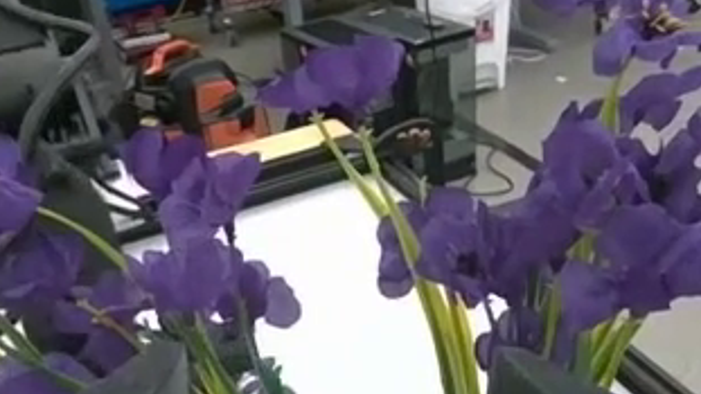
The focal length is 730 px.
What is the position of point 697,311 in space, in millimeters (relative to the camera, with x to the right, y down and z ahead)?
(880, 298, 1933)

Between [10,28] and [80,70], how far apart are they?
0.184 feet

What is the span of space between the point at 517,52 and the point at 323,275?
3.35 metres

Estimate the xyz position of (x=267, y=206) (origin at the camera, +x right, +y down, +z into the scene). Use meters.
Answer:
(-0.098, 0.011, 0.832)

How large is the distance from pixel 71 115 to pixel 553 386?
0.33 meters

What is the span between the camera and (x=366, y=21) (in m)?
2.72

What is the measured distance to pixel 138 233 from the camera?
771 millimetres

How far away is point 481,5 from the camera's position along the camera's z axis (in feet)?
10.28

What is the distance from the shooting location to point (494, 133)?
300.2 centimetres

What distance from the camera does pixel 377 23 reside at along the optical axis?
265.8 cm

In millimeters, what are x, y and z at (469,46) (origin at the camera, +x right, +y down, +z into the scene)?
(397, -512, 2579)

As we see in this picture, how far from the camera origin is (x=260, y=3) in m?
4.28

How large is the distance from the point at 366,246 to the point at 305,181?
15.3 centimetres

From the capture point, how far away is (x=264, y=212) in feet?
2.69

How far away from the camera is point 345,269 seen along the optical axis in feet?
2.31

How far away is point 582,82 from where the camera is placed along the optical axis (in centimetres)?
340.6

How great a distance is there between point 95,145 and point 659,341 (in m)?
1.77
